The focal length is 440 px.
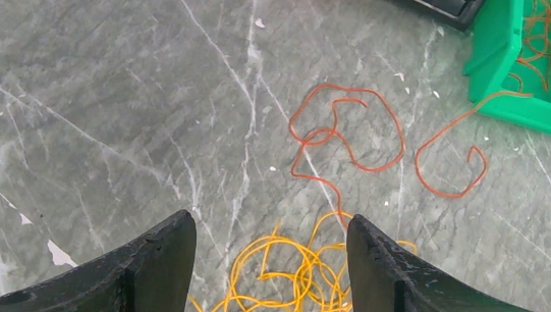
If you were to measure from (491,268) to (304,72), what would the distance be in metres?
0.253

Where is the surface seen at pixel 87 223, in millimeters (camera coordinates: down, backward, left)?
(52, -339, 145)

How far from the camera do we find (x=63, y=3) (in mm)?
385

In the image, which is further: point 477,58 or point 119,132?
point 477,58

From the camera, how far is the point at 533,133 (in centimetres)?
45.2

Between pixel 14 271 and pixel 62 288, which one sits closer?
pixel 62 288

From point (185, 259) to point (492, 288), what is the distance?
1.172ft

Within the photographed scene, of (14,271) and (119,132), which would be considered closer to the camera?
(14,271)

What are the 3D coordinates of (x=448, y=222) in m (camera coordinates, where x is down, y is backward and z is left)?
(0.062, -0.403, -0.162)

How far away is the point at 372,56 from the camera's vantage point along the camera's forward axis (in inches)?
17.16

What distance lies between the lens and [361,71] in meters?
0.428

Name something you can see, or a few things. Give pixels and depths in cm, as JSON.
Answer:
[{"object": "green bin", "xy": [493, 45], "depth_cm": 40.9}]

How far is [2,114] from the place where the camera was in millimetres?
349

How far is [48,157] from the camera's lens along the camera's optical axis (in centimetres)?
34.7

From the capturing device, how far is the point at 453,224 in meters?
0.403

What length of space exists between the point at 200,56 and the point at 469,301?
357 mm

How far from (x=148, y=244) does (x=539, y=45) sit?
0.512m

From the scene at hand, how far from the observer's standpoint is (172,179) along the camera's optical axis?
1.189 ft
